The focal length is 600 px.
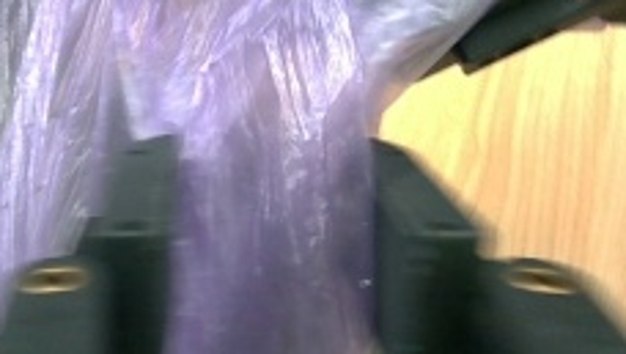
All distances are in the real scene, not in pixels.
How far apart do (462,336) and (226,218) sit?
3.9 centimetres

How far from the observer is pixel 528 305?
0.073 m

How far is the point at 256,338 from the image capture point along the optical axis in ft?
0.321

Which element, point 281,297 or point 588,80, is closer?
point 281,297

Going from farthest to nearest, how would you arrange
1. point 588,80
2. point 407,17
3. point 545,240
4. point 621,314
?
point 588,80, point 545,240, point 621,314, point 407,17

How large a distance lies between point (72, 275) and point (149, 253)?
0.033 feet

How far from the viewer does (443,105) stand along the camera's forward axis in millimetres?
444

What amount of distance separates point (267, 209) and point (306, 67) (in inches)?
0.93

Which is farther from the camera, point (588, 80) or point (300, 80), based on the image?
point (588, 80)

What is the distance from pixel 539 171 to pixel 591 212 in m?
0.039

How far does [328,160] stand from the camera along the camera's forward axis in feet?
0.315

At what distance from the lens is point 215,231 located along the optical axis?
9.5 centimetres

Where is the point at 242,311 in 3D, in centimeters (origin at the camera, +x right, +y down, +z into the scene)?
(-1.2, 2.2, 9.7)

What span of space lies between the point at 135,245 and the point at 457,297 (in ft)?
0.138

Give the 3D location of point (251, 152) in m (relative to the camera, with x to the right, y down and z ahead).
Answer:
(-0.010, -0.004, 0.097)

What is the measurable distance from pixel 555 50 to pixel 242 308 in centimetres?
42.6

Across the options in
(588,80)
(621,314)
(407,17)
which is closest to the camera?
(407,17)

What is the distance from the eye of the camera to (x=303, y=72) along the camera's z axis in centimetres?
9.7

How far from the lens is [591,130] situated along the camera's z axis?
41.1cm

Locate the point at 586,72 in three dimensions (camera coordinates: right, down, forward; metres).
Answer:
(0.185, -0.072, 0.446)

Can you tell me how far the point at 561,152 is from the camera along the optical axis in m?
0.402

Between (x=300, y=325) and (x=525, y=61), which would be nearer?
(x=300, y=325)

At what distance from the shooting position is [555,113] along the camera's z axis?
1.392ft
